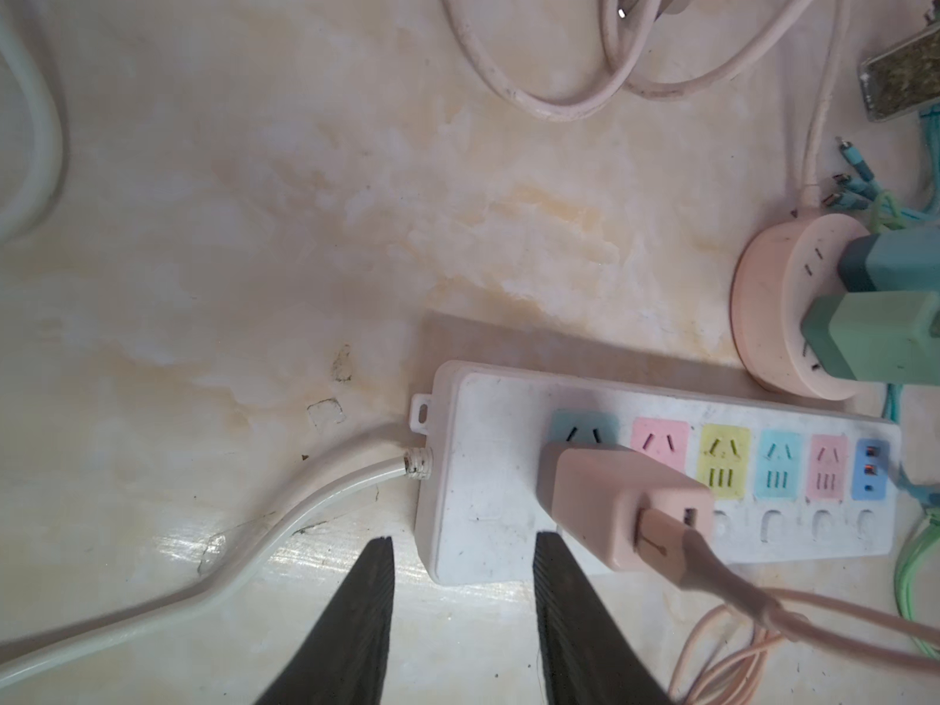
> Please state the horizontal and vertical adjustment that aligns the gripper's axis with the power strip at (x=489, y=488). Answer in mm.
right: 12mm; down: 30mm
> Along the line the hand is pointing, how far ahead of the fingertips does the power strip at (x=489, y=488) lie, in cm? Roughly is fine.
5cm
